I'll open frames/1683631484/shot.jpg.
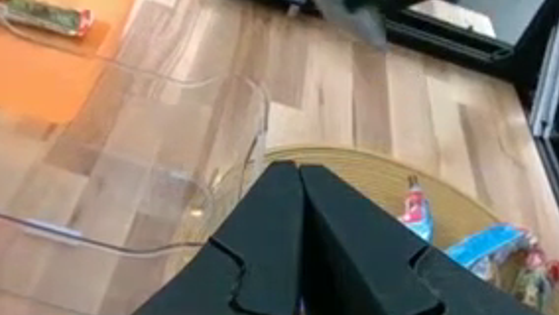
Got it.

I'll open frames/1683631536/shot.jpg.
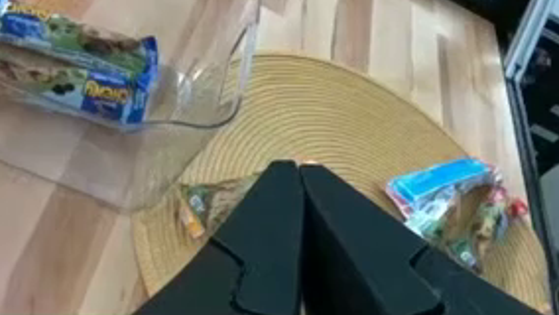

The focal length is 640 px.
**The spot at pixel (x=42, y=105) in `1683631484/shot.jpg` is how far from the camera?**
21.1 inches

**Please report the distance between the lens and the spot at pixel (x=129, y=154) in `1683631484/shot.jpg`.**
20.8 inches

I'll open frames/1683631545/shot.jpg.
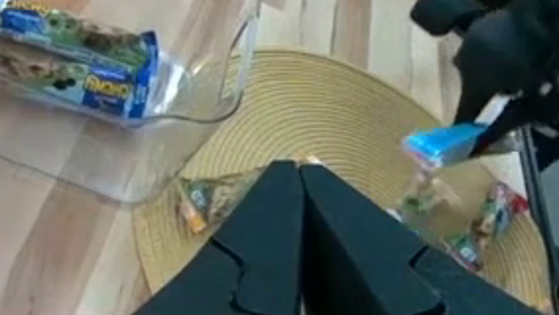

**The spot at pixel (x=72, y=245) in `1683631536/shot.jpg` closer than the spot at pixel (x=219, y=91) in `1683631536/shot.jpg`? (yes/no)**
yes

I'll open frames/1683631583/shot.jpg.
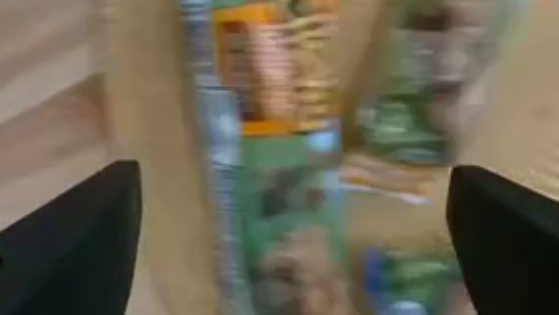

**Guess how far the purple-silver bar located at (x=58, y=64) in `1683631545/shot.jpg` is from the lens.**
16.8 inches

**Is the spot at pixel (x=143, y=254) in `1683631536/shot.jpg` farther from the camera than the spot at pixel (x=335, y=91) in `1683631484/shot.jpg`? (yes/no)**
no

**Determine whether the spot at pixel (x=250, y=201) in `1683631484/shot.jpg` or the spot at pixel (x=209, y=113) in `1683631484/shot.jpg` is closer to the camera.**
the spot at pixel (x=250, y=201) in `1683631484/shot.jpg`

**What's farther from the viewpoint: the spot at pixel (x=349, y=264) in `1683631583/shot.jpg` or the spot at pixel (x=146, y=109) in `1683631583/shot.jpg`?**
the spot at pixel (x=349, y=264) in `1683631583/shot.jpg`

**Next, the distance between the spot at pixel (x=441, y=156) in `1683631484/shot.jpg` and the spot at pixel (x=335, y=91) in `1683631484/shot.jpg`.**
5.2 inches

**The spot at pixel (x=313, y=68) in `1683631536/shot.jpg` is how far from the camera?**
23.3 inches

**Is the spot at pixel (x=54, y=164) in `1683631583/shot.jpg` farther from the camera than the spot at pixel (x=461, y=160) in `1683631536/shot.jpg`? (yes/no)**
no

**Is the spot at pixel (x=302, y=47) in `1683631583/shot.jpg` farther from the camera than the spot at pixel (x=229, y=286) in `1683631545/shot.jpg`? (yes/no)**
yes

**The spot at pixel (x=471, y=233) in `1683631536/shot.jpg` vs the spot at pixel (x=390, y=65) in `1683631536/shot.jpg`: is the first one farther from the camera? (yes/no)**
no

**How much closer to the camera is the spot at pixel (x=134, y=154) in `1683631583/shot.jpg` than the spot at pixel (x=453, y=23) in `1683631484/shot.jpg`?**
30.3 inches

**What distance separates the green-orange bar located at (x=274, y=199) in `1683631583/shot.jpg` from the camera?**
6.5 inches

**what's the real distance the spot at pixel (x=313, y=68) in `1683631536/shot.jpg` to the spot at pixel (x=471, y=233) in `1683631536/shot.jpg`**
7.8 inches

